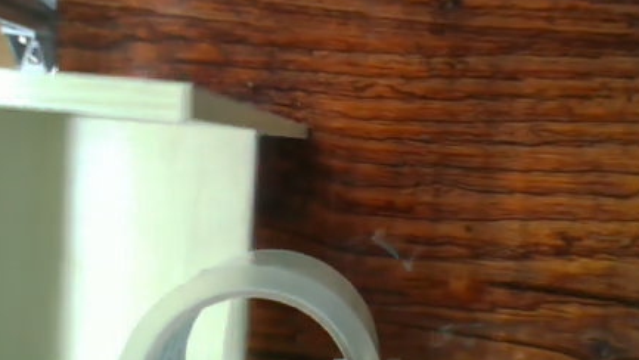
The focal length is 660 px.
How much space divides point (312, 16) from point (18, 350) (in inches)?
14.20

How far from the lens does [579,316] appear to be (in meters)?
0.576

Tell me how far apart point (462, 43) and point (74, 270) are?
14.90 inches

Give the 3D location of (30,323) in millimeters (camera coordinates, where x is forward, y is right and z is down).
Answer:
(342, -141, 71)

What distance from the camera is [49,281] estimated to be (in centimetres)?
34.1

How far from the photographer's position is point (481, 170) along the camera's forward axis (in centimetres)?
57.9

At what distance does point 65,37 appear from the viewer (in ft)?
1.965

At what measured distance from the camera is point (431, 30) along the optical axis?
0.579 meters

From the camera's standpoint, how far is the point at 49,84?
213 mm

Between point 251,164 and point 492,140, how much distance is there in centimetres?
30.9

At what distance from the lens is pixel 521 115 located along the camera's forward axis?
0.575 m

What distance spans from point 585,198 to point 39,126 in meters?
0.440

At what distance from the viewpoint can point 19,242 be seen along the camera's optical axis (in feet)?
1.120

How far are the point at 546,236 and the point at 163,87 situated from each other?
0.449 meters

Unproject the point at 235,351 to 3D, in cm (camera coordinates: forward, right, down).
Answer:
(33.5, -4.1, 8.5)

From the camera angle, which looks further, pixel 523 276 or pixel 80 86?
pixel 523 276

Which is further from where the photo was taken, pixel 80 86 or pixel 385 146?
pixel 385 146

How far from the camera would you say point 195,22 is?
59.3cm

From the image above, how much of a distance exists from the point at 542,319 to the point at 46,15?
49.8cm

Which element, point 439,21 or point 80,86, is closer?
point 80,86

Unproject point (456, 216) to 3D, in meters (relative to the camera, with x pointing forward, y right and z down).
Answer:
(0.582, 0.122, 0.032)
